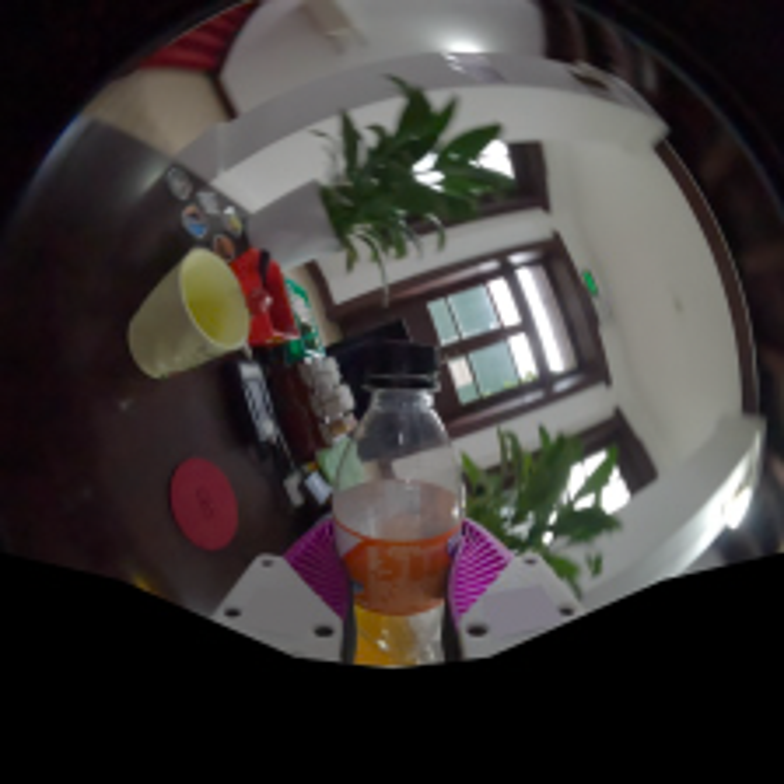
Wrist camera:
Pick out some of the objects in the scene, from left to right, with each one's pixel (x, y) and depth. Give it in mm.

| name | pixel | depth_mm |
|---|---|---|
| round badge | [180, 183] | 274 |
| round badge | [194, 222] | 314 |
| pale yellow cup | [197, 313] | 249 |
| red round coaster | [201, 498] | 229 |
| round badge | [208, 201] | 353 |
| round badge | [222, 246] | 385 |
| round badge | [232, 222] | 427 |
| red bag | [260, 278] | 384 |
| black monitor | [351, 355] | 994 |
| green potted plant | [383, 183] | 436 |
| window | [516, 330] | 3480 |
| window | [523, 162] | 2594 |
| green potted plant | [526, 502] | 524 |

